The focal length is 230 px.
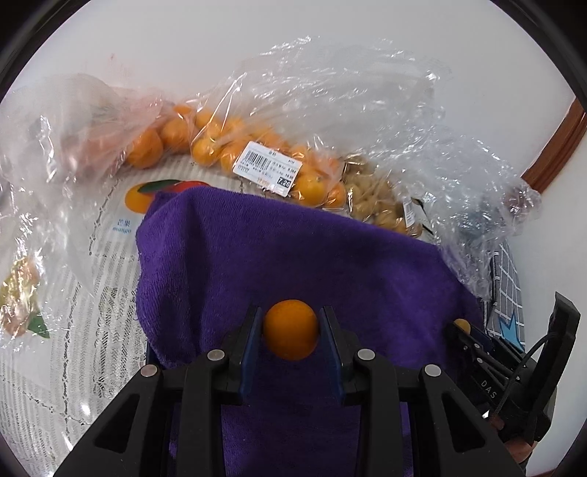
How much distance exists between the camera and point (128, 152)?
0.14 metres

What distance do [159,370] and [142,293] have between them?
47mm

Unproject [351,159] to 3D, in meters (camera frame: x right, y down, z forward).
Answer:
(0.072, -0.112, 0.241)

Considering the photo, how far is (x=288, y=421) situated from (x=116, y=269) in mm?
156

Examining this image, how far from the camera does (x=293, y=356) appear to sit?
4.54 inches

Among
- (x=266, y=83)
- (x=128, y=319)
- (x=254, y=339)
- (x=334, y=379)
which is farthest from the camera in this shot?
(x=266, y=83)

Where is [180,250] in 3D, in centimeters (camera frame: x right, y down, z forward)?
(-6.2, -0.3, 11.7)

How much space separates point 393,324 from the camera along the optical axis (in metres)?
0.18

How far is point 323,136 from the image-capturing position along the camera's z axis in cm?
22.3

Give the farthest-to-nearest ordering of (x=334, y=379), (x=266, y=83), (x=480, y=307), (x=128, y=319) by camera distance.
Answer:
(x=480, y=307)
(x=266, y=83)
(x=128, y=319)
(x=334, y=379)

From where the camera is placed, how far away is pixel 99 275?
0.12m

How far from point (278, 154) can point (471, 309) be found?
293mm

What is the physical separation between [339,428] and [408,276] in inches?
6.75

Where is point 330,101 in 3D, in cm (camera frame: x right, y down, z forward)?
(4.4, -17.0, 20.5)

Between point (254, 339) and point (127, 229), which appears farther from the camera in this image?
point (127, 229)

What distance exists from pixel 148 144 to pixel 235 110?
0.301ft

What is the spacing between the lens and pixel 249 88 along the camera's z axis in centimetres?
17.8

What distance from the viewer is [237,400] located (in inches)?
2.52

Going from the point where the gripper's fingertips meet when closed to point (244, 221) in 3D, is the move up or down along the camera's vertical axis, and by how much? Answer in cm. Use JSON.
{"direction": "up", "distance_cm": 5.8}

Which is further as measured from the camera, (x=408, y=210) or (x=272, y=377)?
(x=408, y=210)

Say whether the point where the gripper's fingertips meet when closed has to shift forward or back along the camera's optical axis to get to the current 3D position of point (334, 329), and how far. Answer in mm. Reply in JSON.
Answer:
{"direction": "back", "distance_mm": 38}

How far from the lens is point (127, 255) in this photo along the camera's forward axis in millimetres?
134

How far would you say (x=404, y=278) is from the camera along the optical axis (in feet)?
0.72

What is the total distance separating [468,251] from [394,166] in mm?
160

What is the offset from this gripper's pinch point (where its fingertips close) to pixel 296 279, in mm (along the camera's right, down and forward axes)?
(5, -16, 42)

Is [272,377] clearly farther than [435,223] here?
No

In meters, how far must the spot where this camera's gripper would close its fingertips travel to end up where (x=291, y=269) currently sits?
0.05
